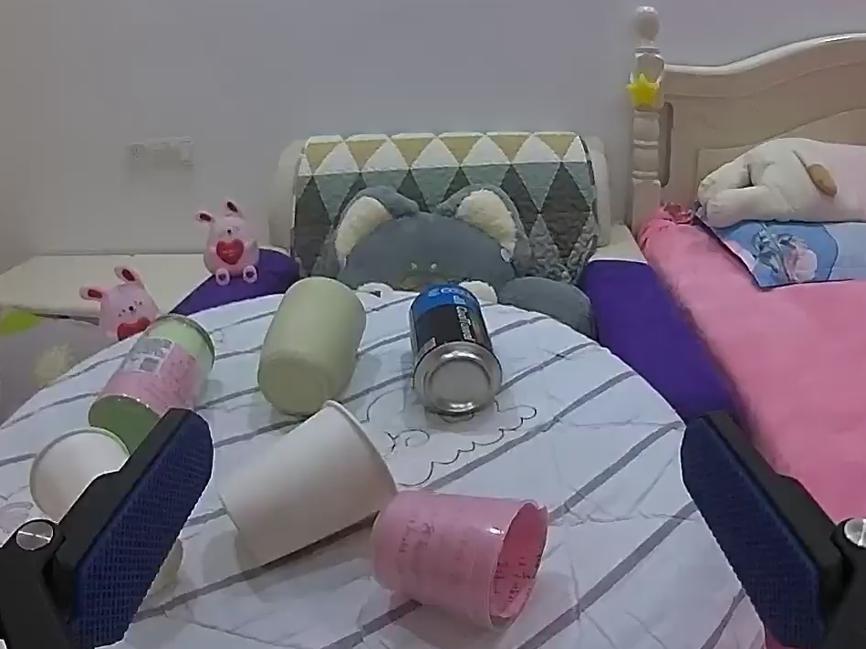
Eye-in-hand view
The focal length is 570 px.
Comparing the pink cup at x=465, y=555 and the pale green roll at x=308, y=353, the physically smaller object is the pink cup.
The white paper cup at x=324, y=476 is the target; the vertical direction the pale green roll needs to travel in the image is down.
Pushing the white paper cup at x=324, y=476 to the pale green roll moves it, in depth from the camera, farther
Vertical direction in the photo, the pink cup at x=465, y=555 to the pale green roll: up.
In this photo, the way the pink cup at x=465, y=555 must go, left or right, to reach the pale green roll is left.
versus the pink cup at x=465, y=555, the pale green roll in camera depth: farther
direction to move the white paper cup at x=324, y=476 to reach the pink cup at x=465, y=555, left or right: right
